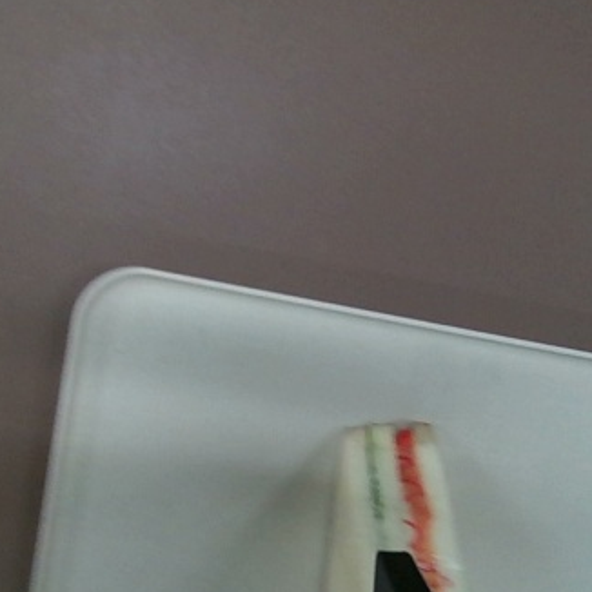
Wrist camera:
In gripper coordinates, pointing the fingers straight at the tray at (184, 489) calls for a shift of 1 cm to the left and 7 cm down.
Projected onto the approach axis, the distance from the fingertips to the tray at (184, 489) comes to 22 cm.
